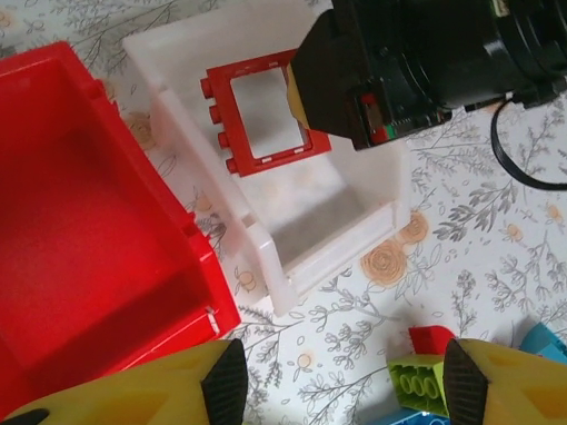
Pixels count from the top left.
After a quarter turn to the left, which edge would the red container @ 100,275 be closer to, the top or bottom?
Bottom.
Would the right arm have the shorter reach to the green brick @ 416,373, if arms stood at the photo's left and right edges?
Yes.
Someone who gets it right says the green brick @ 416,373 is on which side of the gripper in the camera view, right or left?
Right.
